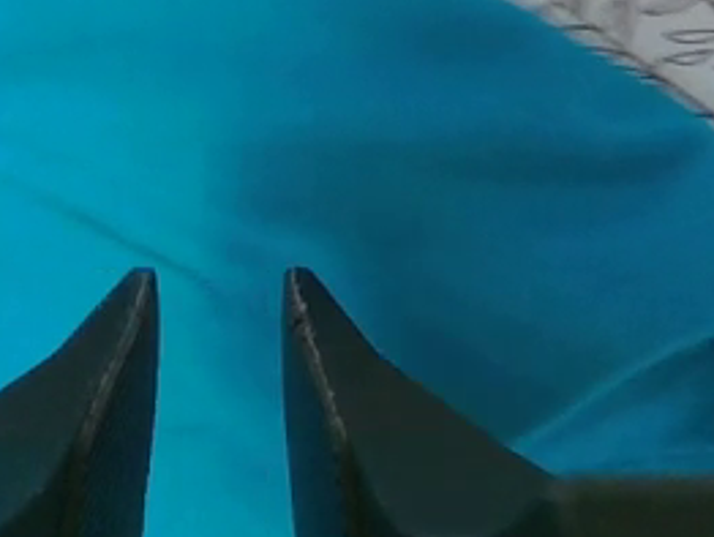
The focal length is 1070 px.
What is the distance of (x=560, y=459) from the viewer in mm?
158

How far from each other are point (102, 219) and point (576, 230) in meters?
0.078

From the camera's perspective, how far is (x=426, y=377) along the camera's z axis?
0.161 m

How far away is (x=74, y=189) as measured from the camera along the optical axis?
175mm

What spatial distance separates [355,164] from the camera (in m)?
0.152

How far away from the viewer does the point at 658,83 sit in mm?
137

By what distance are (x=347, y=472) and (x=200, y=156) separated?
0.289 ft

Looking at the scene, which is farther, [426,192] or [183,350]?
[183,350]

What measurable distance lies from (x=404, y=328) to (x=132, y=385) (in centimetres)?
5.9

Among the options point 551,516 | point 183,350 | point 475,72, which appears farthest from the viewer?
point 183,350

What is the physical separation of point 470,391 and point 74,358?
69 millimetres

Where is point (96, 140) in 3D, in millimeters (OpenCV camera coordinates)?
(-41, -20, 166)

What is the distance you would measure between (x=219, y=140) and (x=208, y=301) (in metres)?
0.032

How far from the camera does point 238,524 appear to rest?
0.661 ft

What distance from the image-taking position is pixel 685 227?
139 millimetres

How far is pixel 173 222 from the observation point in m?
0.171

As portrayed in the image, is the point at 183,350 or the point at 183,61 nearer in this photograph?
the point at 183,61

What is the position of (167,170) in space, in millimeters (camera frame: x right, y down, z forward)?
(-30, -15, 165)

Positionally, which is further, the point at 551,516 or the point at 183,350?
the point at 183,350

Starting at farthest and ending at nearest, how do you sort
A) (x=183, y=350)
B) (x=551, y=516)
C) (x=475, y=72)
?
(x=183, y=350) → (x=475, y=72) → (x=551, y=516)

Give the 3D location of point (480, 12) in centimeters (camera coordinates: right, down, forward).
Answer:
(1.6, -3.3, 13.8)

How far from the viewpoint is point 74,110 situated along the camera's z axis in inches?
6.46
